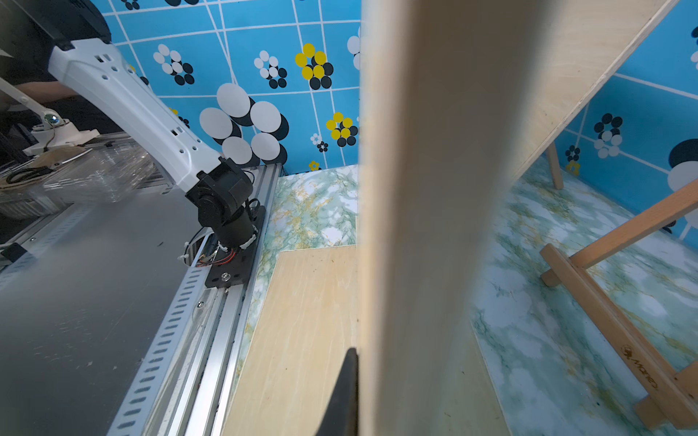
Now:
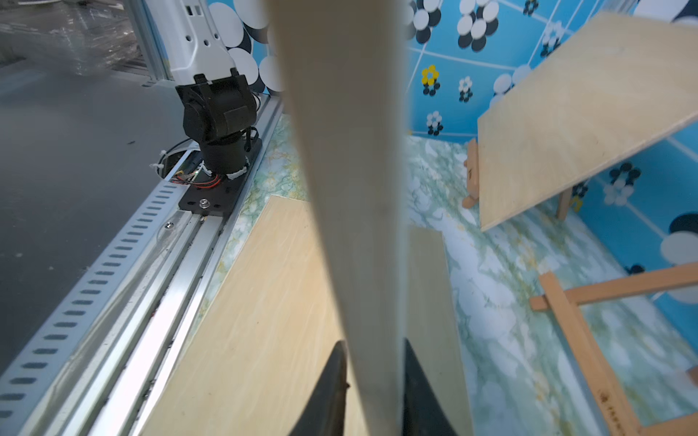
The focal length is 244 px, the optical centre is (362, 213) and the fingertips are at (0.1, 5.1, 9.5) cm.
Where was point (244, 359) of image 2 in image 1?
[280, 402]
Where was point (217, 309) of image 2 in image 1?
[250, 366]
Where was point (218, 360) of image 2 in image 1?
[258, 409]
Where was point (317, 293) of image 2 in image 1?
[333, 328]
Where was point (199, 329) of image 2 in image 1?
[238, 388]
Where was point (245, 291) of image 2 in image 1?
[271, 343]
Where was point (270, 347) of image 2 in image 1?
[300, 386]
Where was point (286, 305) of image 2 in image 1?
[309, 344]
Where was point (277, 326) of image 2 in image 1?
[303, 366]
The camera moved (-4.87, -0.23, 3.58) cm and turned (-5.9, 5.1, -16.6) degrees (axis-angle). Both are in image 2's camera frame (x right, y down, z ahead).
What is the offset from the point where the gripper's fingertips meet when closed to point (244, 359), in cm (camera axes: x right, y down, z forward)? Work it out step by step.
Match in image 1: (280, 402)
Lens distortion: small, but non-square pixels can throw off triangulation
Estimated depth ≈ 24.4 cm
Right of the camera ≈ -11.9 cm
Down from the camera ≈ 13.7 cm
Offset = (right, down, depth) − fingertips = (-11.9, 13.7, 24.4) − (0.1, 5.1, 9.5) = (-12.0, 8.6, 14.9) cm
Between the fingers? no
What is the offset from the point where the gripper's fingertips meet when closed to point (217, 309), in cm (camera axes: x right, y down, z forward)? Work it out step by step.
Match in image 1: (250, 366)
Lens distortion: small, but non-square pixels can throw off triangulation
Estimated depth ≈ 26.8 cm
Right of the camera ≈ -16.0 cm
Down from the camera ≈ 9.9 cm
Offset = (right, down, depth) − fingertips = (-16.0, 9.9, 26.8) − (0.1, 5.1, 9.5) = (-16.1, 4.8, 17.3) cm
Between the fingers? no
